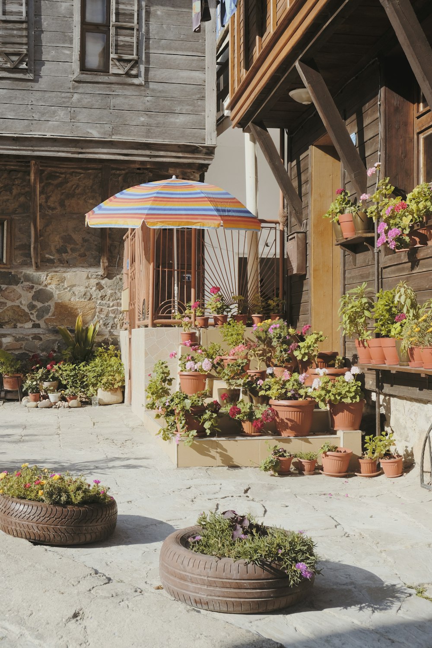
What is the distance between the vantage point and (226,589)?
3006 mm

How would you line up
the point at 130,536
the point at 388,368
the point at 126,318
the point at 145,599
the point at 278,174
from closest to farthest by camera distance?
the point at 145,599, the point at 130,536, the point at 388,368, the point at 278,174, the point at 126,318

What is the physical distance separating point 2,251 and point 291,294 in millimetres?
5834

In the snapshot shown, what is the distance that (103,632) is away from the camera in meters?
2.79

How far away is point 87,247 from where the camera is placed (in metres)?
12.1

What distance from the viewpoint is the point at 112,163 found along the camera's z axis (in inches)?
468

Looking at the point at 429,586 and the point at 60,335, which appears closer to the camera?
the point at 429,586

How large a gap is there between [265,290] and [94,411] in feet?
10.9

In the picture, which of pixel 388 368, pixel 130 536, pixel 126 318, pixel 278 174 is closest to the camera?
pixel 130 536

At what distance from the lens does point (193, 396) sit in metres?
6.38

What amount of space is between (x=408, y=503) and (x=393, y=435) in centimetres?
132

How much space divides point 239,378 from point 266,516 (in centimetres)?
249

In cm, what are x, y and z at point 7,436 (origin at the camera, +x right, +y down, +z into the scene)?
(-249, 135, 770)

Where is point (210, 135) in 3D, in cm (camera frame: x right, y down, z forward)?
(-10, -344, 1175)

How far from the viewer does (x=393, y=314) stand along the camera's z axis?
5789 millimetres

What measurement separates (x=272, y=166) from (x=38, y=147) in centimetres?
505

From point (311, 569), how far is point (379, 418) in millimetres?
3369

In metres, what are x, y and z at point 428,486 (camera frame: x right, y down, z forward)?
(1.74, 1.33, 5.27)

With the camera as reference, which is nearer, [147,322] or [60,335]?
[147,322]

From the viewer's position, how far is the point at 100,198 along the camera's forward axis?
12070mm

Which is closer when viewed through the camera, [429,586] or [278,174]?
[429,586]

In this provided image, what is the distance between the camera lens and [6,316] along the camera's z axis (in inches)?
464

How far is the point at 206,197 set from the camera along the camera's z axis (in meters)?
8.20
